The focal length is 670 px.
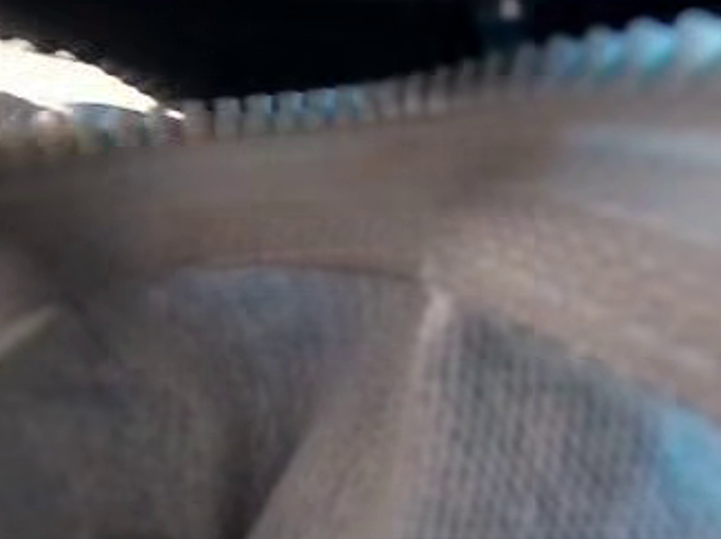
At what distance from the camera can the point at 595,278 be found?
0.270 feet

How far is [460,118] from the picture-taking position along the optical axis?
11.2cm

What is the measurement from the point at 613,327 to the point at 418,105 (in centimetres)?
5.5

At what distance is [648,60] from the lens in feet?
0.371

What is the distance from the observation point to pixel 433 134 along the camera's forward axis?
0.111m

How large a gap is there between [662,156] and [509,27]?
65mm

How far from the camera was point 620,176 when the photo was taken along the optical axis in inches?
3.81

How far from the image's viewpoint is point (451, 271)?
8.9 centimetres

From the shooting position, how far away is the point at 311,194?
108 mm

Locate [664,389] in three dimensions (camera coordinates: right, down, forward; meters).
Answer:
(0.034, 0.013, 0.072)

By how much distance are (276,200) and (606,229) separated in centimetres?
5.0

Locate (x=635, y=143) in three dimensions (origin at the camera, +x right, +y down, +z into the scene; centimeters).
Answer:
(4.2, -1.9, 10.2)

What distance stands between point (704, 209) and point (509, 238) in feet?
0.086

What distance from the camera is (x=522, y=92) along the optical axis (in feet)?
0.379

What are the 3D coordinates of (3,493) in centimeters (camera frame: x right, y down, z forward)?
(-5.1, 3.2, 9.9)

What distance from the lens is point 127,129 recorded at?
118mm
